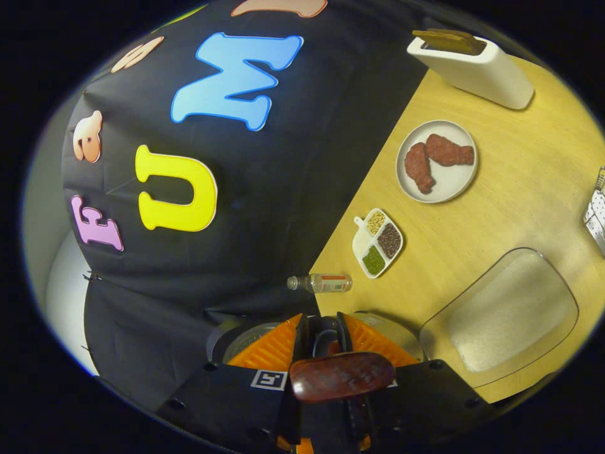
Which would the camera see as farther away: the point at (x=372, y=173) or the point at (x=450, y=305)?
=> The point at (x=372, y=173)
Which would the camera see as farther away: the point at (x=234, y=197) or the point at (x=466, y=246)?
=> The point at (x=234, y=197)
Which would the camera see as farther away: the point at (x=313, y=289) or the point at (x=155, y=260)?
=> The point at (x=155, y=260)
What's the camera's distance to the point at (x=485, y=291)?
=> 21cm
